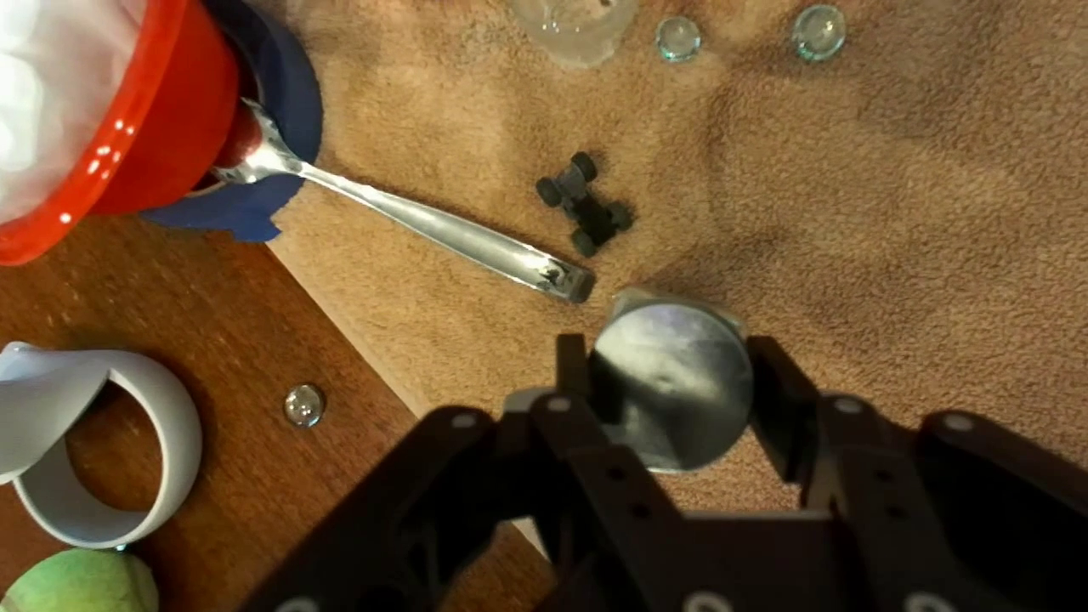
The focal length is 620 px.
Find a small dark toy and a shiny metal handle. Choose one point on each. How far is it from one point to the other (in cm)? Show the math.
Small dark toy: pixel (564, 189), depth: about 26.8 cm
Shiny metal handle: pixel (493, 249), depth: about 27.8 cm
Gap across the image: about 4.0 cm
Depth gap = 27.8 - 26.8 = 1.0 cm
Straight-line distance = sqrt(gap across the image^2 + depth gap^2) = sqrt(4.0^2 + 1.0^2) = 4.1 cm
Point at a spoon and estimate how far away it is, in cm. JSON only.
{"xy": [258, 158], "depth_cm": 27.6}
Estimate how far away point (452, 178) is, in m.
0.287
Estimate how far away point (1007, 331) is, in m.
0.248
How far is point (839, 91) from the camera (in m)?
0.256
